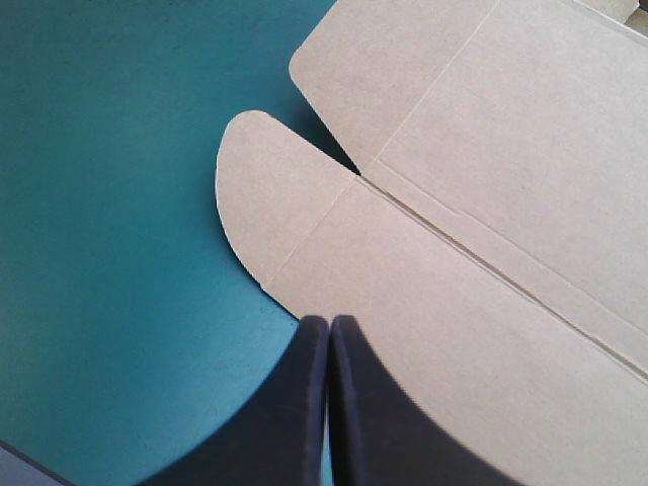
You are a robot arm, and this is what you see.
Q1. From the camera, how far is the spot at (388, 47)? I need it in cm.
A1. Its depth is about 33.9 cm.

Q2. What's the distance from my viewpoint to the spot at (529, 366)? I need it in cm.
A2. About 29.0 cm.

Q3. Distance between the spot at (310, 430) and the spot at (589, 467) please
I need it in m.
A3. My estimate is 0.269 m.

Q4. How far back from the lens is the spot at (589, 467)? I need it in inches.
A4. That's 10.8 in.

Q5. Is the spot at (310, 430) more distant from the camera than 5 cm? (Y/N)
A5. Y

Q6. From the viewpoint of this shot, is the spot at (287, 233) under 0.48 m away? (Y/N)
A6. Y

